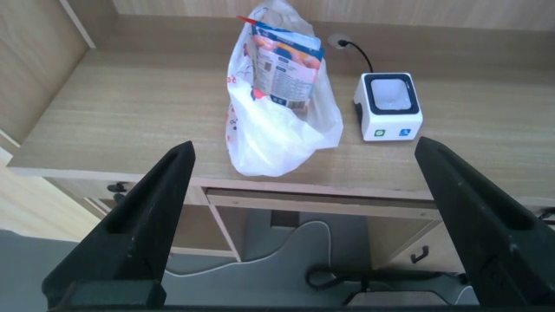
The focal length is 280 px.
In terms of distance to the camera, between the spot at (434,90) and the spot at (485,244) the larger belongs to the spot at (434,90).
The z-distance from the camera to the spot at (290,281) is 1008 mm.
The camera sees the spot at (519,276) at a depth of 72 mm.
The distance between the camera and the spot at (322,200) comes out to 515 mm.
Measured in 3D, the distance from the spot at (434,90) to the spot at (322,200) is 314 mm.
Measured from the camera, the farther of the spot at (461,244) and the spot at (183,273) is the spot at (183,273).
